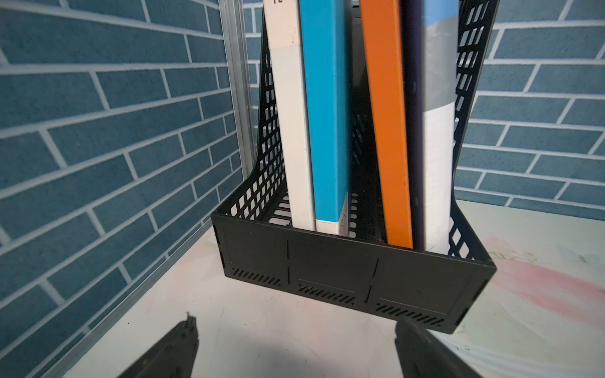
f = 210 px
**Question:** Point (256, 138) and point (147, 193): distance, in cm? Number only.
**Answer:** 25.6

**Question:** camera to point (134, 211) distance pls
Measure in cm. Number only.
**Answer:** 28.2

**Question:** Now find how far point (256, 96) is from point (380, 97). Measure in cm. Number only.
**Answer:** 36.6

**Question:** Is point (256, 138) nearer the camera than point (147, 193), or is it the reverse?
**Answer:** point (147, 193)

